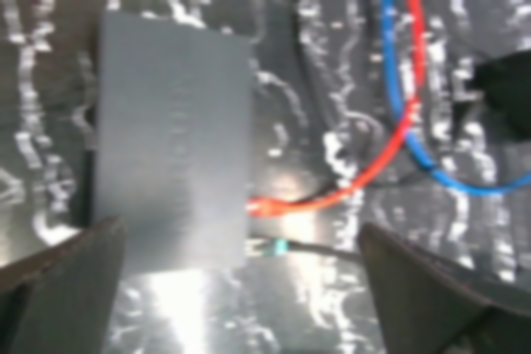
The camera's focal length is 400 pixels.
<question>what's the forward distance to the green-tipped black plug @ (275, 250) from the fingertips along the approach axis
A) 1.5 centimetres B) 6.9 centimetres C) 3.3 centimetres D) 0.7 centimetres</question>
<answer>B) 6.9 centimetres</answer>
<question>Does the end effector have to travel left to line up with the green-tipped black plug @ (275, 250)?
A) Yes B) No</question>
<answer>B) No</answer>
